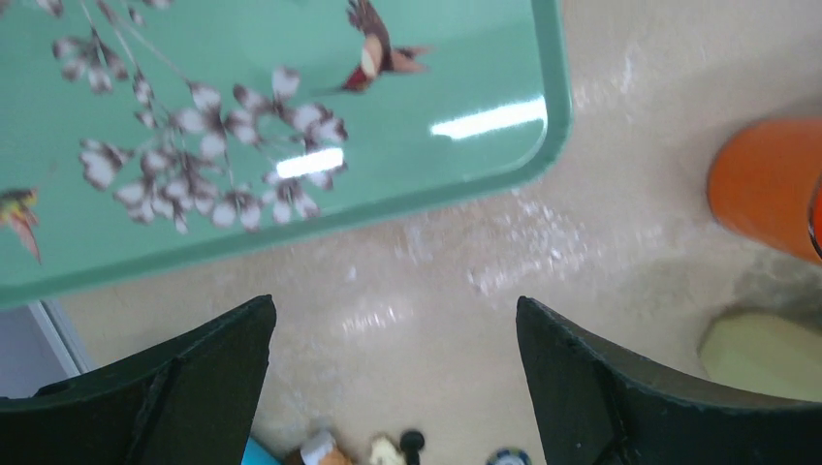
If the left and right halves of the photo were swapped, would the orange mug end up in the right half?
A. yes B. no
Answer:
B
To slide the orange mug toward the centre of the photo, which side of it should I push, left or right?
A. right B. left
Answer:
A
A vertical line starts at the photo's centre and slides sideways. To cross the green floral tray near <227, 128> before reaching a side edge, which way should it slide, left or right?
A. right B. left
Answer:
B
